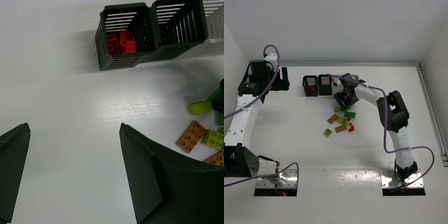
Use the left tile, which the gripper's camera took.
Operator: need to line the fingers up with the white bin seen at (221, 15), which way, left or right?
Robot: Right.
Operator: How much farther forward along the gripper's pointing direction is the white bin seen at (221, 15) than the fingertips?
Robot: About 0.290m.
